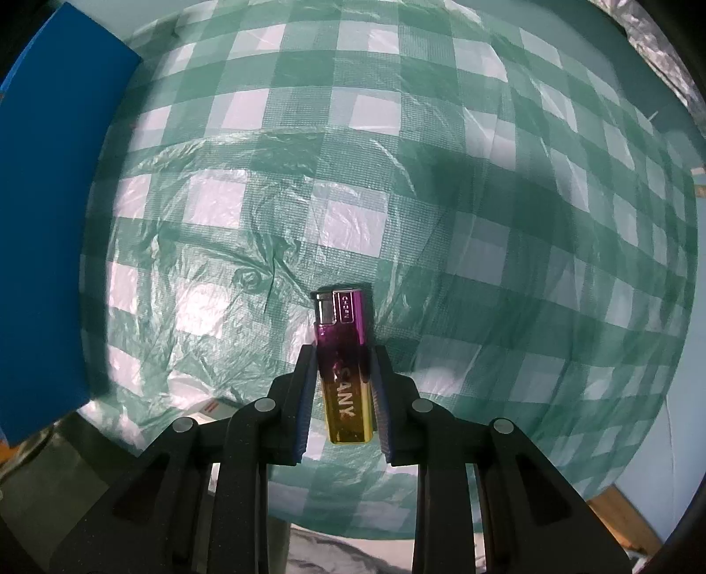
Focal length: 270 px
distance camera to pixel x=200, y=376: 138 mm
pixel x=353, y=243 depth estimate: 127 mm
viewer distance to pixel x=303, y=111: 124 mm
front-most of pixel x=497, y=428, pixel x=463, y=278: Pixel x=497, y=428
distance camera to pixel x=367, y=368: 114 mm
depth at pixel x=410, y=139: 121 mm
